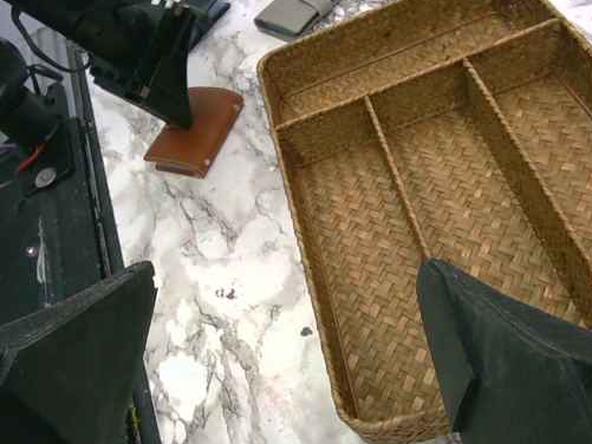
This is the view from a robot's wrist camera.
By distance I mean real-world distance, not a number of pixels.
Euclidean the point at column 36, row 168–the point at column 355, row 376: 48.0 cm
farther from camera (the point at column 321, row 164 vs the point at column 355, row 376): the point at column 321, row 164
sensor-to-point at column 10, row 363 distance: 8.0 cm
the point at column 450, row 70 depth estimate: 37.6 cm
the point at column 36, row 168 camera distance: 58.4 cm
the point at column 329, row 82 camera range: 48.4 cm
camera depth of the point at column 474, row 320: 10.8 cm
